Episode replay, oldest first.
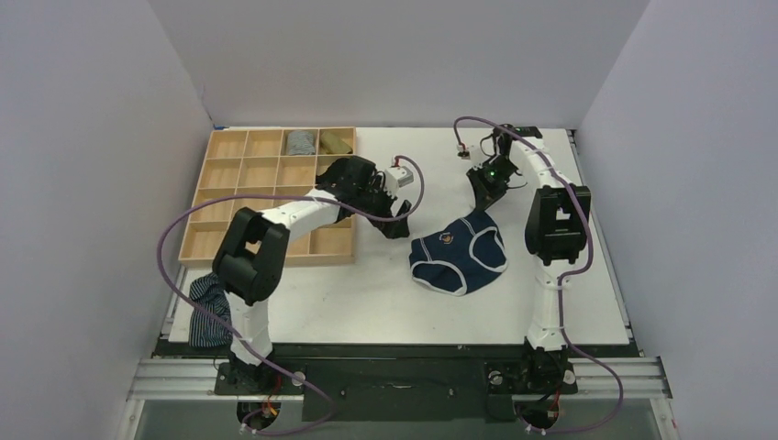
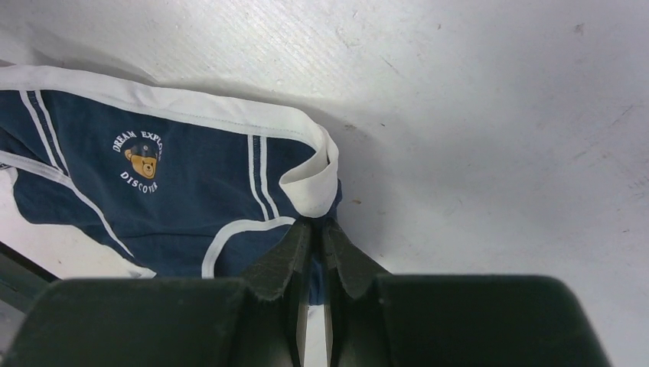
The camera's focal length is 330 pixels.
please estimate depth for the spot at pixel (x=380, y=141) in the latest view approx. 0.164 m
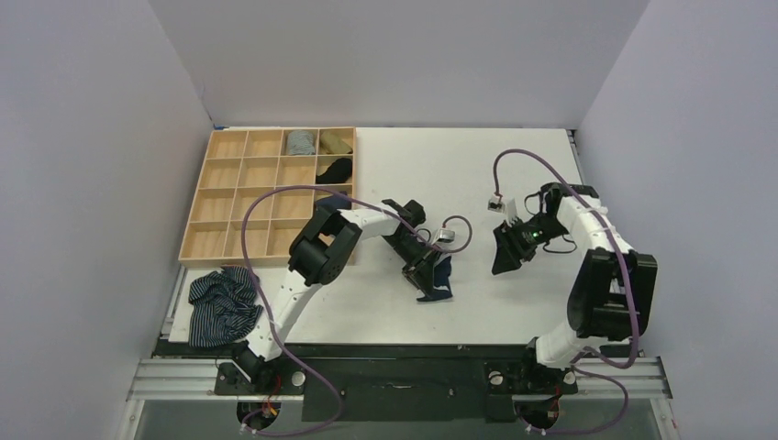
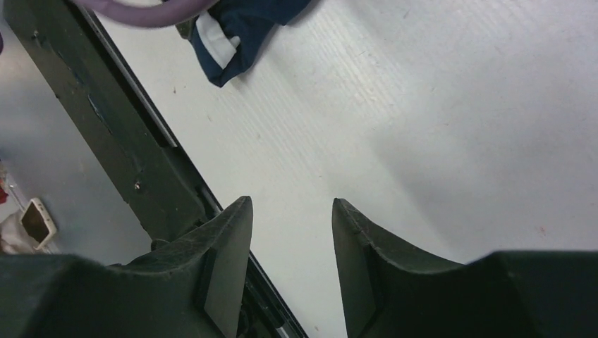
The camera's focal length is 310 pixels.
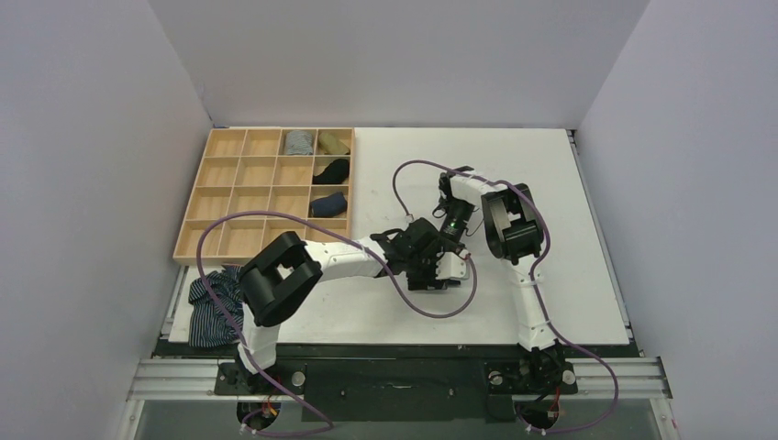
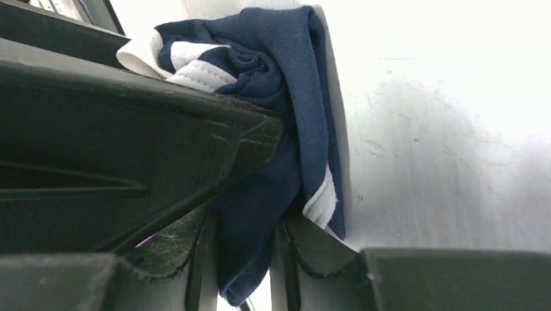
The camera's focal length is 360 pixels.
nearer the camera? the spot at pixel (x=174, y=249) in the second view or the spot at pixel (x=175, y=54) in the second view the spot at pixel (x=175, y=54) in the second view
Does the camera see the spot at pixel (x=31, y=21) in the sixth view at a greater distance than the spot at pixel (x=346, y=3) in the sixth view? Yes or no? yes
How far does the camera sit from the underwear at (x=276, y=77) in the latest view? approx. 0.090 m
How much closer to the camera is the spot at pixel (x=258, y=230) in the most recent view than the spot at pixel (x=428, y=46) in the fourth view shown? 0.066 m
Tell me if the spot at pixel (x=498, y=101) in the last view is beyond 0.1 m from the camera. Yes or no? no
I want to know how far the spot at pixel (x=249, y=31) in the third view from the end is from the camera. approx. 0.215 m
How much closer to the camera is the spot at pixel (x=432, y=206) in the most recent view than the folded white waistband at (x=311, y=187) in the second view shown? 0.060 m
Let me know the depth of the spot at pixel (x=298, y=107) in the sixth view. approx. 0.090 m
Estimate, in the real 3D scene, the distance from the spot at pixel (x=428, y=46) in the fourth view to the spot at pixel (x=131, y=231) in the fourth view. approx. 0.437 m
